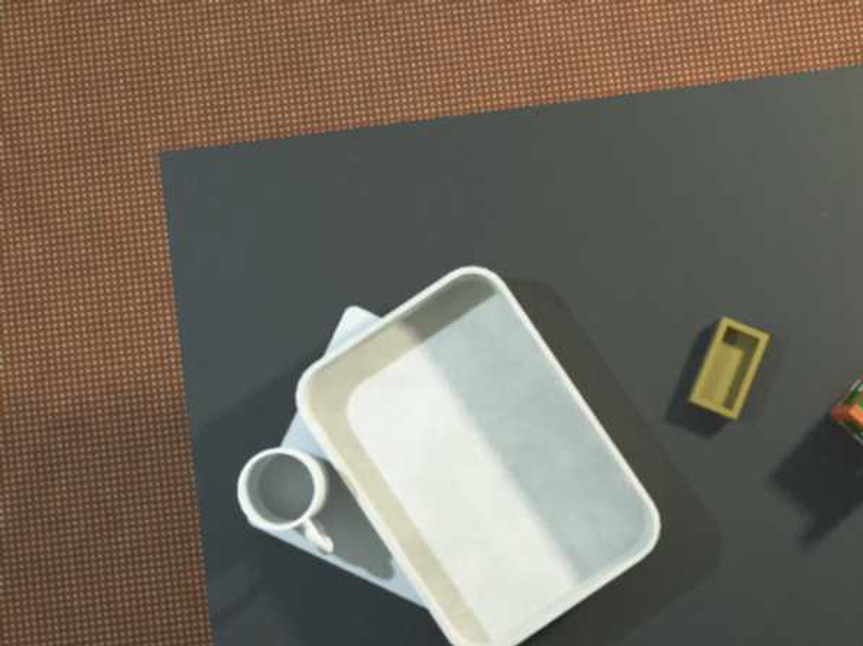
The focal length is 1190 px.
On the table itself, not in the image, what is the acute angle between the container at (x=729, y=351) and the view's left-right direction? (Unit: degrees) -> 67°
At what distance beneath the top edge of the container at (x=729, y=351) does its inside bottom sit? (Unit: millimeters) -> 12mm
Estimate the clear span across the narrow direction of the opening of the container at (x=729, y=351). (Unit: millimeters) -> 34mm
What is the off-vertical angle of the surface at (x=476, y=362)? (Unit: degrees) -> 90°
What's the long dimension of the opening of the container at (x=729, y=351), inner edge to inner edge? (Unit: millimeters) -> 73mm
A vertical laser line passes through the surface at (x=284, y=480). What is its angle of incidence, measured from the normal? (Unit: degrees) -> 0°
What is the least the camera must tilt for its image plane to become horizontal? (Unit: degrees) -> 6°
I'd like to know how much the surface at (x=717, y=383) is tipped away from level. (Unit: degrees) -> 0°
